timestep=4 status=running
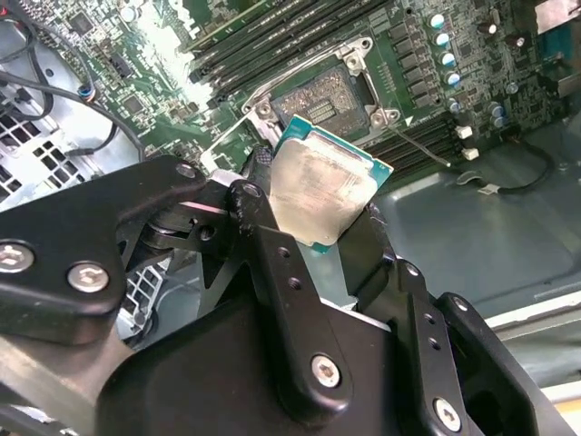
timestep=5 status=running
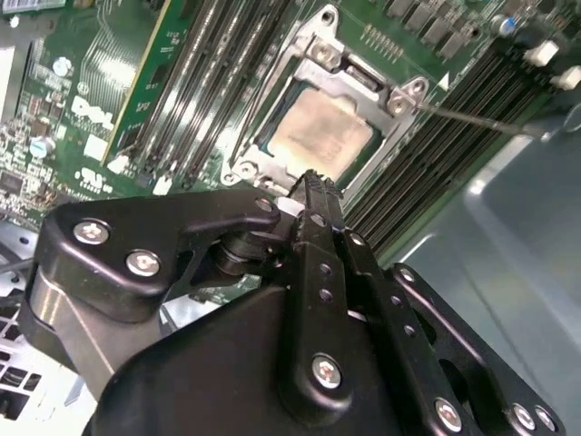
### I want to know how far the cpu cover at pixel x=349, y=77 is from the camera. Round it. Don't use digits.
seventeen centimetres

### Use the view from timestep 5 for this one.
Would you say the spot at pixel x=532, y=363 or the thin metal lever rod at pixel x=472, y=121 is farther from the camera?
the thin metal lever rod at pixel x=472, y=121

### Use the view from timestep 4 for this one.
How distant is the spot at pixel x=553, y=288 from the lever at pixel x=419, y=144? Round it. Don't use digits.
fourteen centimetres

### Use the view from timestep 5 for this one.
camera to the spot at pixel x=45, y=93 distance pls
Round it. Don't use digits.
seventeen centimetres

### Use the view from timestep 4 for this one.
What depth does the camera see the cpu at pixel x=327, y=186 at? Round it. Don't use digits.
fourteen centimetres

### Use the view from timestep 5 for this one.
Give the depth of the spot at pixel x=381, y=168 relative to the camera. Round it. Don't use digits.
twenty centimetres

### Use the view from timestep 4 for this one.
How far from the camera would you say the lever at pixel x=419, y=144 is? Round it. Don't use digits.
twenty-eight centimetres

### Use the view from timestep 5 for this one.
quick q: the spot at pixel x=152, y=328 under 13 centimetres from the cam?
yes

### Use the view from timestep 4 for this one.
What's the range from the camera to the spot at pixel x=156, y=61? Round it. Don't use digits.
twenty-five centimetres

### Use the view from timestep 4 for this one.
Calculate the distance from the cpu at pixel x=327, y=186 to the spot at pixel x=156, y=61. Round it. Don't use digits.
eighteen centimetres

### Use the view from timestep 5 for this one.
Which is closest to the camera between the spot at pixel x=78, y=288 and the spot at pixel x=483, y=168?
the spot at pixel x=78, y=288

